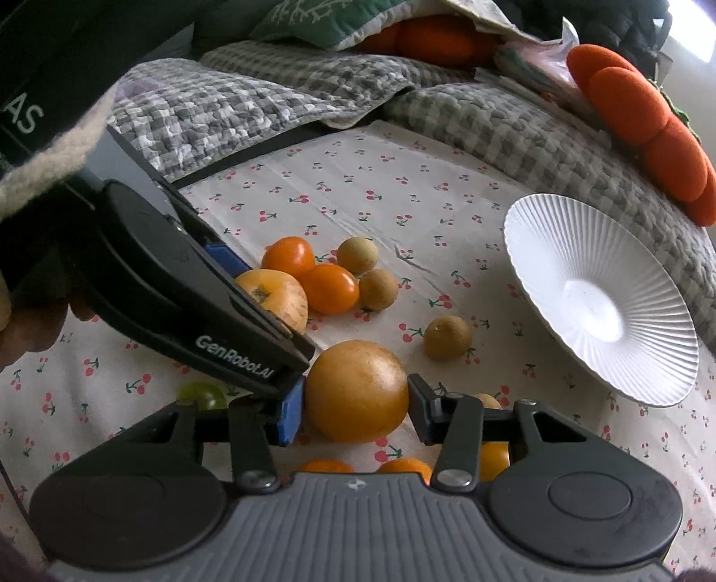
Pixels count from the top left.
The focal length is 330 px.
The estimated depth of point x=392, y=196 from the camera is 30.1 cm.
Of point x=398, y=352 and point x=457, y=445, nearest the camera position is point x=457, y=445.
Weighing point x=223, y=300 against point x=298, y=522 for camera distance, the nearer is point x=298, y=522.
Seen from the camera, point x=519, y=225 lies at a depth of 23.3 cm.
